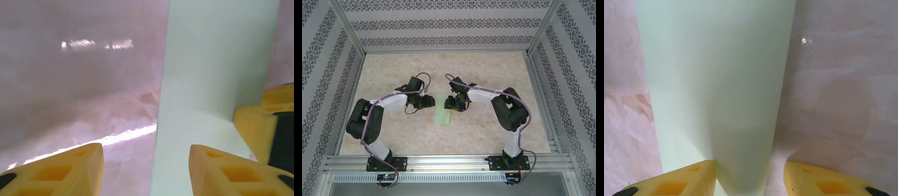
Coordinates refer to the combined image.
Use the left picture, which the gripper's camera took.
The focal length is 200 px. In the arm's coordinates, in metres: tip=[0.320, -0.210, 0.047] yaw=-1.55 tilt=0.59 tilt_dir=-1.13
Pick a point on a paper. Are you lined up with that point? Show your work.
Paper: pixel (215, 57)
Going straight down, the gripper lands at: (115, 124)
Gap right in the image ≈ 0.081 m
Gap up in the image ≈ 0.036 m
Image right, in the arm's axes = (cos(yaw), sin(yaw)) = (cos(-1.55), sin(-1.55)) = (0.021, -1.000)
Image up, in the arm's axes = (-sin(yaw), cos(yaw)) = (1.000, 0.021)
Move = gap right × image right + gap up × image up = 0.081 × (0.021, -1.000) + 0.036 × (1.000, 0.021) = (0.038, -0.080) m
New position = tip + move = (0.320, -0.210) + (0.038, -0.080) = (0.358, -0.290) m
Distance to move = √(0.038² + (-0.080)²) = 0.089 m
Lined up (within 0.02 m)? 0.089 ≥ 0.02, so no
